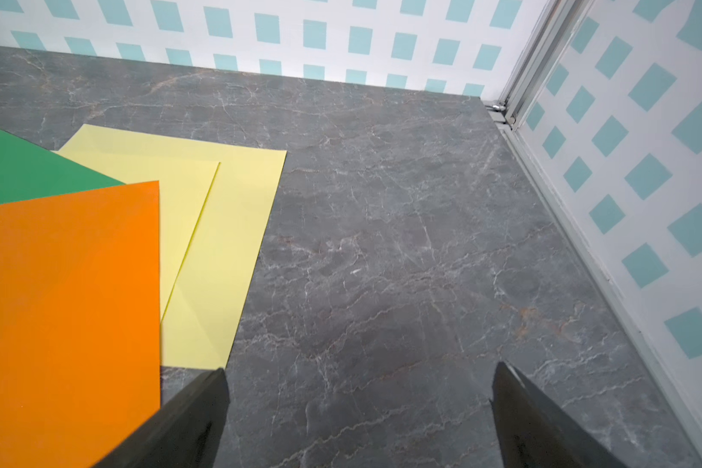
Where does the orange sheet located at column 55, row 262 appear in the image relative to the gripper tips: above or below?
In the image, the orange sheet located at column 55, row 262 is above the gripper tips.
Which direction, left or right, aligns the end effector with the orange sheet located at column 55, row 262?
Left, that's it.
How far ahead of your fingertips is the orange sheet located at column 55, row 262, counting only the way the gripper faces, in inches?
3.8 inches forward.
